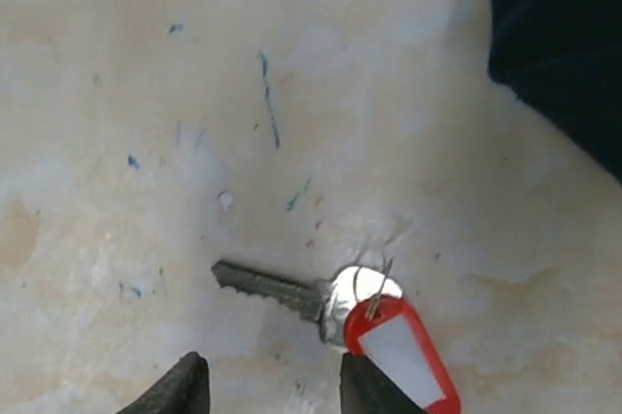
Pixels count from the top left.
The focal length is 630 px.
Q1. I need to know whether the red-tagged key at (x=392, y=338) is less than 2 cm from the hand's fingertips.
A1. No

